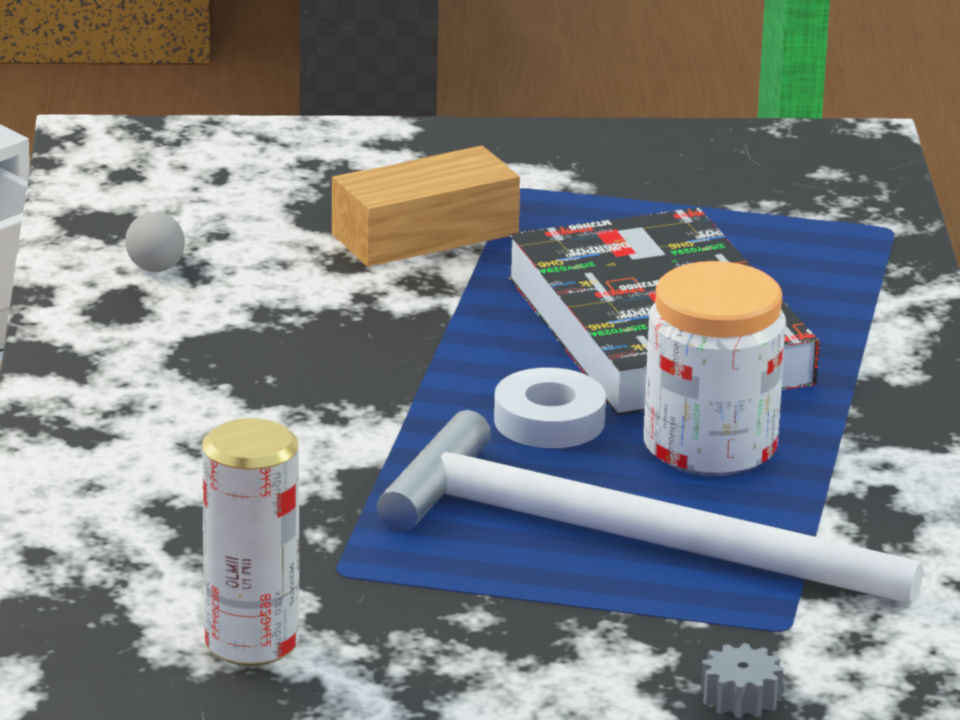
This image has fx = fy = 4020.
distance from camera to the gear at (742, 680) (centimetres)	221
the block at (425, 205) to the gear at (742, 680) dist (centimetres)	58
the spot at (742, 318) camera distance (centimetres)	240
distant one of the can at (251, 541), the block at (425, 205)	block
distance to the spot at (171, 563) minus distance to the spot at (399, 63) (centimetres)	-219
